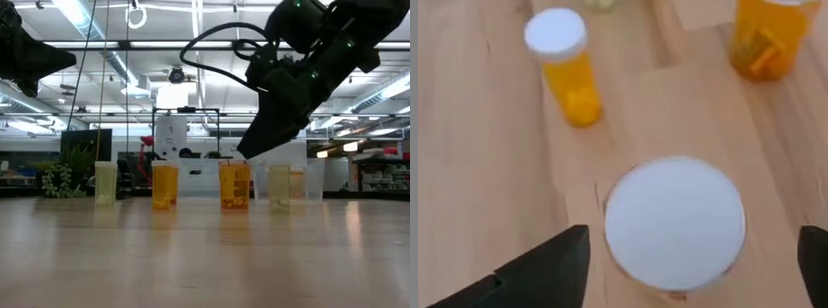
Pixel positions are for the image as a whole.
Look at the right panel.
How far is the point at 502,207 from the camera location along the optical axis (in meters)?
0.20

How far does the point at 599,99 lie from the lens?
21.5cm

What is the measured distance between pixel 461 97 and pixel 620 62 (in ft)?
0.32

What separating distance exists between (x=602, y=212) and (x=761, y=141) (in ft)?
0.30

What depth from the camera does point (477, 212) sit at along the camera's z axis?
20.3 centimetres

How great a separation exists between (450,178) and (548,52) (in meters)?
0.10

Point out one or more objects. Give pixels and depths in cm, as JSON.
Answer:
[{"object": "white-capped bottle", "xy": [674, 224], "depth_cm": 11.7}]

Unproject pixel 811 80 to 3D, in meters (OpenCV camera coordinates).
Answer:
(0.111, -0.043, 0.216)

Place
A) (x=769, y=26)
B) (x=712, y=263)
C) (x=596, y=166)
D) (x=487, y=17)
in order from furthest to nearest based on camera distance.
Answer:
(x=487, y=17) → (x=596, y=166) → (x=769, y=26) → (x=712, y=263)

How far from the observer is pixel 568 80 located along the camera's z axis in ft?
0.61

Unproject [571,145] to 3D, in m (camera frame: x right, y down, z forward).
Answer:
(-0.028, -0.004, 0.215)

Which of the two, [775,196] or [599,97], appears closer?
[775,196]

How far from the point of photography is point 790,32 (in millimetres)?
185

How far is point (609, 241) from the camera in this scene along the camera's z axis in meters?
0.12

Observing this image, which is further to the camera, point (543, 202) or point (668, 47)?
point (668, 47)

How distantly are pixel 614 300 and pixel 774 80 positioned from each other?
152 mm

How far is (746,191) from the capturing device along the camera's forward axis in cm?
18.9

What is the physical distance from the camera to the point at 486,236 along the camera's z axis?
19.6 centimetres
